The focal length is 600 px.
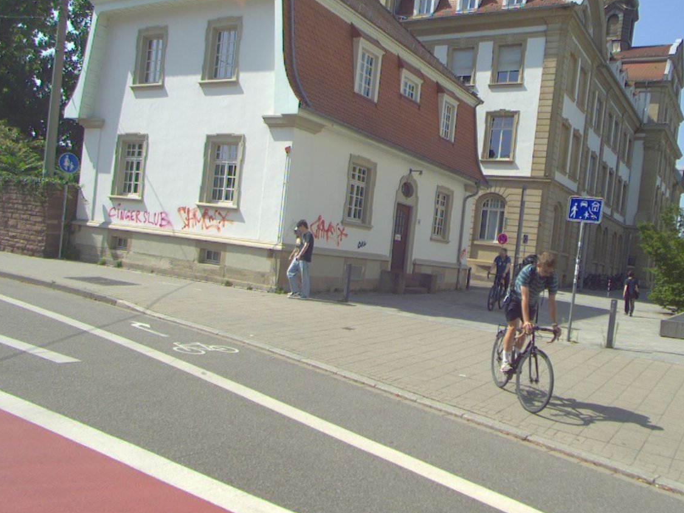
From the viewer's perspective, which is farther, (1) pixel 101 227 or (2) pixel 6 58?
(2) pixel 6 58

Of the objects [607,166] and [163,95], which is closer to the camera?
[163,95]

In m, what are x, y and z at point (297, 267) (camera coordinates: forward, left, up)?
(14.36, 1.02, -0.25)

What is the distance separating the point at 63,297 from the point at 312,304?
16.4ft

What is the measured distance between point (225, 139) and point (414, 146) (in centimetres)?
628

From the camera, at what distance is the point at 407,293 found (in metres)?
18.9

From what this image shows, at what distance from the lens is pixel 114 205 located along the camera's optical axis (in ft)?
63.1

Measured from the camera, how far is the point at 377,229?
738 inches

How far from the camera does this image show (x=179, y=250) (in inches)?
679

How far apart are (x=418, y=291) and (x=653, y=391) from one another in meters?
11.9

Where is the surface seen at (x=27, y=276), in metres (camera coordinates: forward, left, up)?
(14.74, 7.23, -0.46)

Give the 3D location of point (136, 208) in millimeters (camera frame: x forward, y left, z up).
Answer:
(18596, 6040, 1380)

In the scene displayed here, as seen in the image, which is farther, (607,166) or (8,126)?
(607,166)

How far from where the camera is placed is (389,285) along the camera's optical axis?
1874cm

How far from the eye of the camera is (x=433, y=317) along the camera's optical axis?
13540 millimetres

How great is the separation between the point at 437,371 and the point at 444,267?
47.9ft

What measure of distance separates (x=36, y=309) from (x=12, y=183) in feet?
39.6

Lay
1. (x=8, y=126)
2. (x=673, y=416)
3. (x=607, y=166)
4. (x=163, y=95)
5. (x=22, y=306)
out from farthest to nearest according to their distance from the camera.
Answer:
(x=607, y=166) > (x=8, y=126) > (x=163, y=95) > (x=22, y=306) > (x=673, y=416)

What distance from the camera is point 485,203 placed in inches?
1379

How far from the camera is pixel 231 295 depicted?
1422 cm

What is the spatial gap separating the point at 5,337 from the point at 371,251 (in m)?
11.9

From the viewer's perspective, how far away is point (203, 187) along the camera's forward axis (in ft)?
55.5

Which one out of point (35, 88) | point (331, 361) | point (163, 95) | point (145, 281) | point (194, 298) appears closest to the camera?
point (331, 361)
